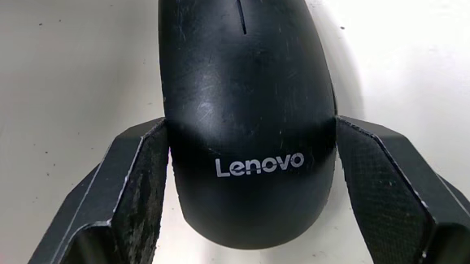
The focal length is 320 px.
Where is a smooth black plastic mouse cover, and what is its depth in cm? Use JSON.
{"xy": [249, 102], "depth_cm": 9.0}
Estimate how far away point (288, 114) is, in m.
0.089
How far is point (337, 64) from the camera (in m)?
0.139
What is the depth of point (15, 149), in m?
0.126
